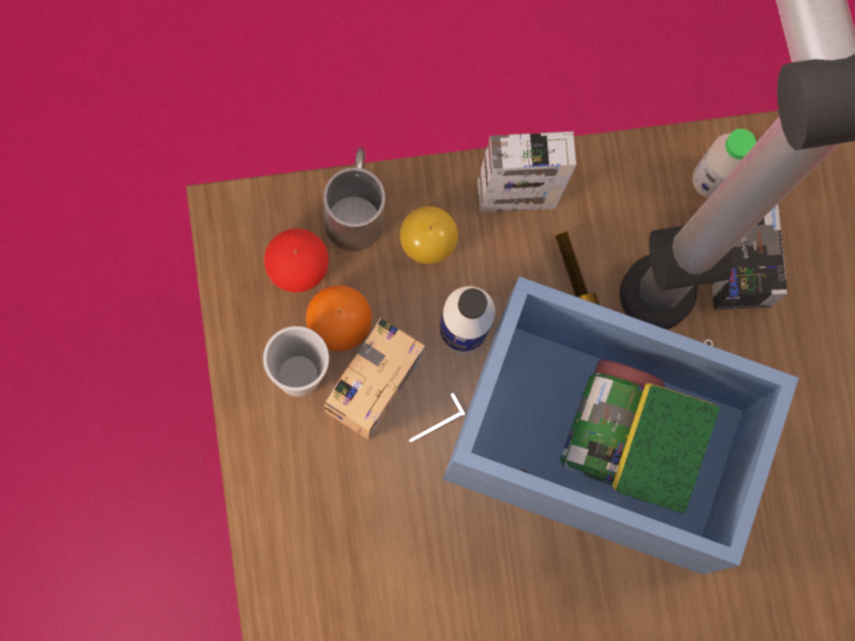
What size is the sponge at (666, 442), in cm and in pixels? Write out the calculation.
True size ≈ 11.4 cm
Endpoints: (647, 502), (683, 394)
Size in pixels = sqrt((683 - 647)^2 + (502 - 394)^2) = 114 px
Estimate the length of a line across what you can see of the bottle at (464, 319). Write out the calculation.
True size ≈ 5.2 cm
Endpoints: (443, 311), (489, 329)
Size in pixels = sqrt((489 - 443)^2 + (329 - 311)^2) = 49 px
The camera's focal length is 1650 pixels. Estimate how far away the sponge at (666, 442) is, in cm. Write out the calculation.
Distance from the camera = focal length * true size / size in pixels = 1650 * 11.4 / 114 = 165.0 cm
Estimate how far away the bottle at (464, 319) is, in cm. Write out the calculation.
Distance from the camera = focal length * true size / size in pixels = 1650 * 5.2 / 49 = 175.1 cm
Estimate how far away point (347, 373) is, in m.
1.746
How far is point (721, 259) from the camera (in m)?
1.645
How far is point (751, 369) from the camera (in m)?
1.670
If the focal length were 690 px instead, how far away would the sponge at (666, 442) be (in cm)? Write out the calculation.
Distance from the camera = focal length * true size / size in pixels = 690 * 11.4 / 114 = 69.0 cm
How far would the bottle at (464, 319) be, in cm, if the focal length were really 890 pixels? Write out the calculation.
Distance from the camera = focal length * true size / size in pixels = 890 * 5.2 / 49 = 94.4 cm
